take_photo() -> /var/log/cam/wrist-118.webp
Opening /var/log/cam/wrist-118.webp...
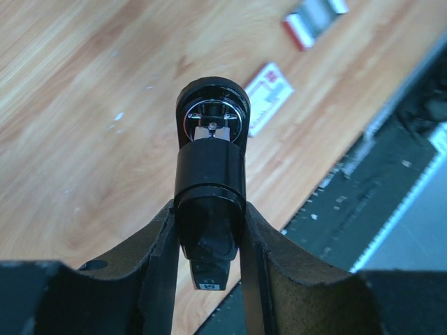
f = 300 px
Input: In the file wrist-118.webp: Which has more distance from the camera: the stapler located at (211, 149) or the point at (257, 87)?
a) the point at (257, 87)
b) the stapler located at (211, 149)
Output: a)
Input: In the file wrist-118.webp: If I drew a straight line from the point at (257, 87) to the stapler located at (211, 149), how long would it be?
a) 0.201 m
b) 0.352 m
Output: a)
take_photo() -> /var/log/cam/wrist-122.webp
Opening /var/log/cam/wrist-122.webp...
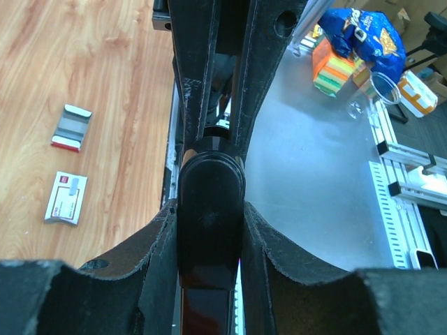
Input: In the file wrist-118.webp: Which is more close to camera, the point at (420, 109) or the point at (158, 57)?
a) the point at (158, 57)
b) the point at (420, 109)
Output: a)
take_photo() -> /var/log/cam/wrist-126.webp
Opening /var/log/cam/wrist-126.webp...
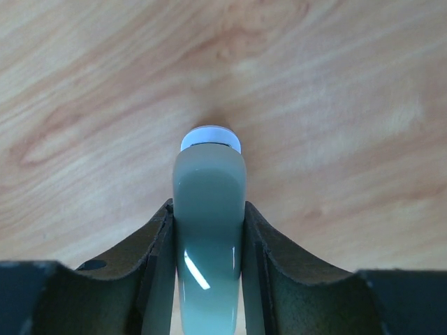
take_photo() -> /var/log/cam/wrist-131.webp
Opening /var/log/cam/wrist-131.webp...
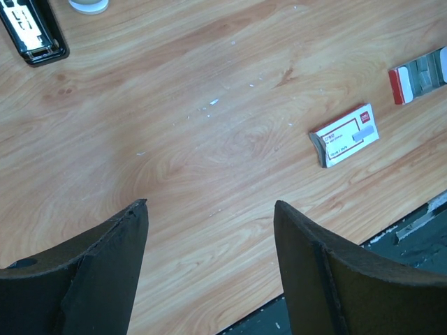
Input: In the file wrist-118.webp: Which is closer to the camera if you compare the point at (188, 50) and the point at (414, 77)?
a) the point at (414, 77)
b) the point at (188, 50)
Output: b)
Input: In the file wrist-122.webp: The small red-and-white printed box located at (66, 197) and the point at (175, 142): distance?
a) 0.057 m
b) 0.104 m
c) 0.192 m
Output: c)
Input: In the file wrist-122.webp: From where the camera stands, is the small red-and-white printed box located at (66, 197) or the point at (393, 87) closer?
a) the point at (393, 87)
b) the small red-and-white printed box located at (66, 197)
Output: b)
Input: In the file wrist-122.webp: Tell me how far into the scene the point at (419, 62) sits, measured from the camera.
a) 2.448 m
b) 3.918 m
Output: a)
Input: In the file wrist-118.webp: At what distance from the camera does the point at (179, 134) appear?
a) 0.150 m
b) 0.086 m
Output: a)
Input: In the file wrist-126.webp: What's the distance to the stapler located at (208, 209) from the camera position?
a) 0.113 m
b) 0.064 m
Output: a)
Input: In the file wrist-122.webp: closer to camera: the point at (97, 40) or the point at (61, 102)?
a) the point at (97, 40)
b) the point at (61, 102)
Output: b)
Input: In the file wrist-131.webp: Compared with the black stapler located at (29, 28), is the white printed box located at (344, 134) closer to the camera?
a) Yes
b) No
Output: b)
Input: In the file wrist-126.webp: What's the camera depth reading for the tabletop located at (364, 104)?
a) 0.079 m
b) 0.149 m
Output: b)
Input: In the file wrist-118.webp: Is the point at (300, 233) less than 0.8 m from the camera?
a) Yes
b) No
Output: a)
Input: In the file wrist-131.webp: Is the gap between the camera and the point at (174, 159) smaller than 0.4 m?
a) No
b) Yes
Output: b)
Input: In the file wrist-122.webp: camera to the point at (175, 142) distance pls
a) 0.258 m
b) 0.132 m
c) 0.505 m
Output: c)
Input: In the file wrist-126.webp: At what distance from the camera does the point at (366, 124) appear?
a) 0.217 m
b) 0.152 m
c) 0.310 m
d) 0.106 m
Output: b)
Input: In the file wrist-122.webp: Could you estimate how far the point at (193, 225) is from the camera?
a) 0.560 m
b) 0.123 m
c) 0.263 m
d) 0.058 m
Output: b)
